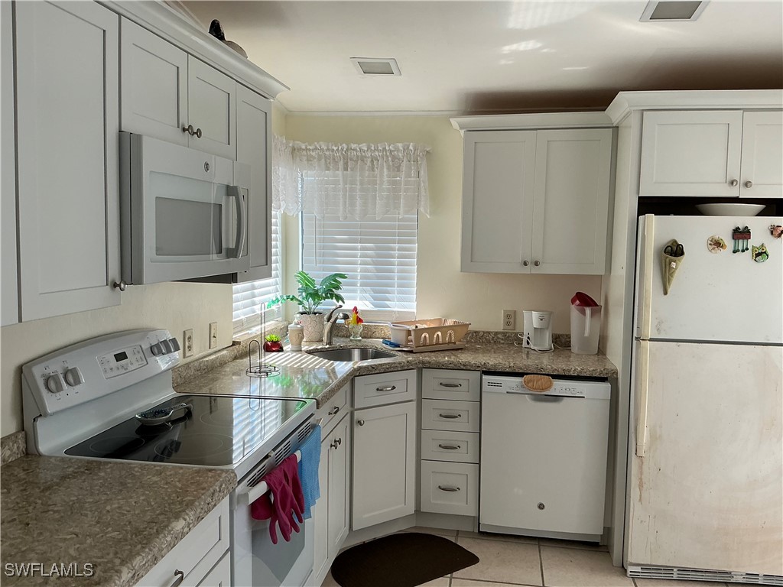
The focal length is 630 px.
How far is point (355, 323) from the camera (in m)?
3.78
